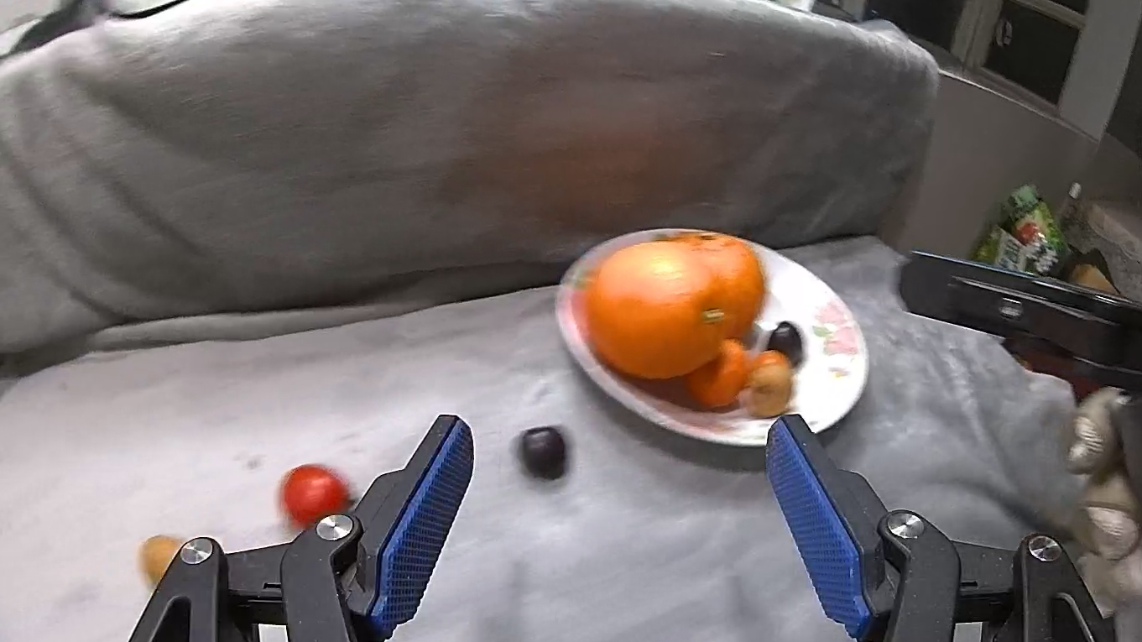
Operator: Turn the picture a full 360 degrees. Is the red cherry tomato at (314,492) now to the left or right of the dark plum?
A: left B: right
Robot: A
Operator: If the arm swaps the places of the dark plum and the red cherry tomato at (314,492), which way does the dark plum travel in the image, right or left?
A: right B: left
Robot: B
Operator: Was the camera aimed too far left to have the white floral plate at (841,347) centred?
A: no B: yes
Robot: B
